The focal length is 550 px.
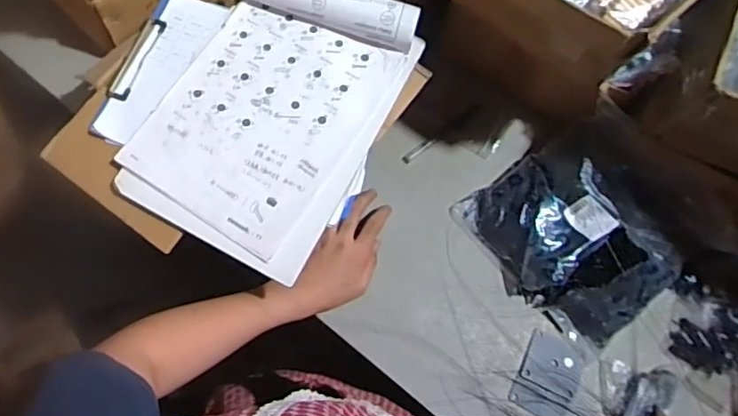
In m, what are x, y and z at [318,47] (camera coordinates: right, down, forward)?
(-0.061, -0.192, 0.637)

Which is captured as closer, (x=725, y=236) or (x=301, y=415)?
(x=301, y=415)

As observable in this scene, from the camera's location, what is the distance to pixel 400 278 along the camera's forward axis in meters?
0.709

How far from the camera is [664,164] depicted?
25.98 inches

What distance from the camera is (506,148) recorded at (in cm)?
77.3

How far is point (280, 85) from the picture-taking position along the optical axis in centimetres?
61.9

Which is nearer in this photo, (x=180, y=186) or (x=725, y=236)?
(x=180, y=186)

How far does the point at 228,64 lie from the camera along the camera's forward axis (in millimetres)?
621

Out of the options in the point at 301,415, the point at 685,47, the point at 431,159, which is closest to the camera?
the point at 301,415

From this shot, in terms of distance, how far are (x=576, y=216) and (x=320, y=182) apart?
1.049ft

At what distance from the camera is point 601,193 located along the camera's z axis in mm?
686

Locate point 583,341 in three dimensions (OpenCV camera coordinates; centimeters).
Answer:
(25.0, 15.6, 70.2)

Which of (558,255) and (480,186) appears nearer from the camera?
(558,255)

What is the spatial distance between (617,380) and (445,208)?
276mm

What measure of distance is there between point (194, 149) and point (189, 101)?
60 mm

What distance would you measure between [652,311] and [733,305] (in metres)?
0.086

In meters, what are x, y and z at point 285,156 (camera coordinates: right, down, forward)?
(-0.093, -0.058, 0.592)

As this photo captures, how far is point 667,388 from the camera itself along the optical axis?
67.8cm

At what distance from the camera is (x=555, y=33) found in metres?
0.625

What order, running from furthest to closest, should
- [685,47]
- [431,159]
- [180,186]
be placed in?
[431,159] > [685,47] > [180,186]

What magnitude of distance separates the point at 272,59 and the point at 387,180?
22.5 cm

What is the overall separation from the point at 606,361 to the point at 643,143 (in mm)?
258

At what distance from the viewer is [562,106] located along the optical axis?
2.295 ft
